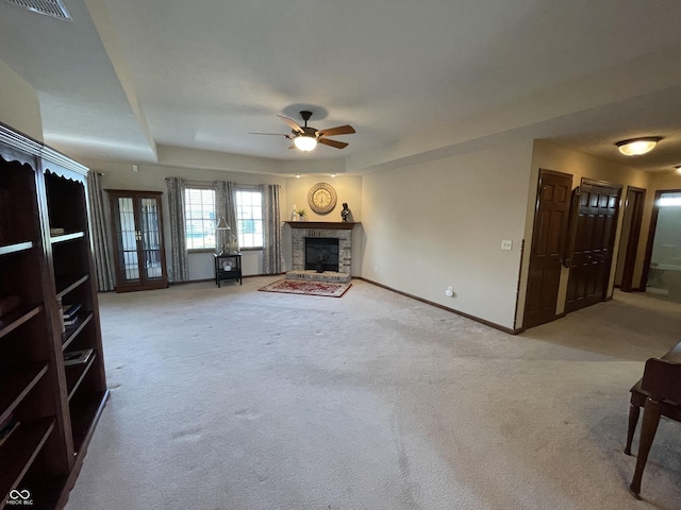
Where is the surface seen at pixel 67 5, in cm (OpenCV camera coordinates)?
(-133, -121, 135)

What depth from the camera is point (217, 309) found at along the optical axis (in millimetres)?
4484

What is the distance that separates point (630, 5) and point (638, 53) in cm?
73

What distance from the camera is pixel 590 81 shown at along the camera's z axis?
2.46m

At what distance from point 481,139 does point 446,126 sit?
0.55 metres

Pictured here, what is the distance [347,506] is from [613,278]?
258 inches

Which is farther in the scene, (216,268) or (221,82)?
(216,268)

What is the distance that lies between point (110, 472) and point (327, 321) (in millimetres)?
2707

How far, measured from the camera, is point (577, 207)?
4.06 metres

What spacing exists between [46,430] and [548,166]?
5.18 meters

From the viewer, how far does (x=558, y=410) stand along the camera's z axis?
223 centimetres

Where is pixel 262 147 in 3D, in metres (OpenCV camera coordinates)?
(-1.47, -2.04, 5.23)

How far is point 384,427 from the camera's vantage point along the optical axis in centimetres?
202

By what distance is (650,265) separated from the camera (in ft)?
19.4

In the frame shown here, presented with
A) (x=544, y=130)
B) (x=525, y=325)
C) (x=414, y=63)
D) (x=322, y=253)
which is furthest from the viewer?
(x=322, y=253)

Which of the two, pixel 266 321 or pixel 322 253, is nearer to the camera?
pixel 266 321

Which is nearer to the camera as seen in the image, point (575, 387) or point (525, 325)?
point (575, 387)

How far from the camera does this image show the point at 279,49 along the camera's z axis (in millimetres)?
2211

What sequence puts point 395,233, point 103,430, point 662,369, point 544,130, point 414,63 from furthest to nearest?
point 395,233, point 544,130, point 414,63, point 103,430, point 662,369

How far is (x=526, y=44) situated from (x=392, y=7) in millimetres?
1115

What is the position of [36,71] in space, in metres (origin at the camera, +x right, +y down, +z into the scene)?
(-2.17, -1.31, 1.98)

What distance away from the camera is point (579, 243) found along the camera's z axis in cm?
439

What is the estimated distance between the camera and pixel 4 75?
1.87m
